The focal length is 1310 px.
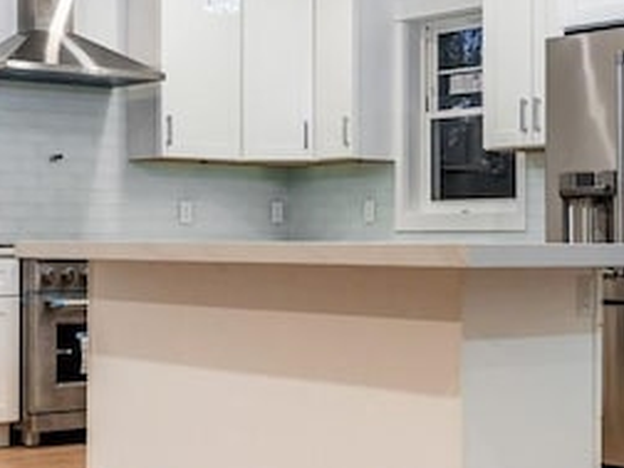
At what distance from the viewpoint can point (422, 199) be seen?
685 centimetres

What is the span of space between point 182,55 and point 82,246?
8.30ft

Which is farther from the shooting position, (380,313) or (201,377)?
(201,377)

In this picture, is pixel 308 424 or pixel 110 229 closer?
pixel 308 424

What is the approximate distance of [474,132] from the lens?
6641mm

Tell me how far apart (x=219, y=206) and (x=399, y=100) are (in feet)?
3.71

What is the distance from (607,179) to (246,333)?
64.6 inches

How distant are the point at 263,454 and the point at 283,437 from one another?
114mm

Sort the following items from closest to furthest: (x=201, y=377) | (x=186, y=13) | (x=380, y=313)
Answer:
1. (x=380, y=313)
2. (x=201, y=377)
3. (x=186, y=13)

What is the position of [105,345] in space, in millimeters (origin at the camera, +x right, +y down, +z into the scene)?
(-724, 390, 4571)

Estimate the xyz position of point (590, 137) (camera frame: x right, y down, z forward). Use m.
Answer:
(1.05, -0.36, 4.96)

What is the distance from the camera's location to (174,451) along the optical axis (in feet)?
14.0

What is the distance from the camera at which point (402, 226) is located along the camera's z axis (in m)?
6.82

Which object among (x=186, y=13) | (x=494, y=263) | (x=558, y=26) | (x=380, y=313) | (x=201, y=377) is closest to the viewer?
(x=494, y=263)

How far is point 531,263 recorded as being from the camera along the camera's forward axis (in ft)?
10.0

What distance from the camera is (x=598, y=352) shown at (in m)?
3.68

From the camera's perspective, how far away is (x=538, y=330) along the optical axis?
3.48 meters

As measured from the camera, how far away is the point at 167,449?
169 inches

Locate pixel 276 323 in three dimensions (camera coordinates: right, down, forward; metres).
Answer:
(-0.11, 0.27, 3.89)

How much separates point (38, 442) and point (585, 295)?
2920mm

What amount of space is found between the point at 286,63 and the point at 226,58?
324 mm

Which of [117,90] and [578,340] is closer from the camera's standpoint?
[578,340]

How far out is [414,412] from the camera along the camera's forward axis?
3.43 metres
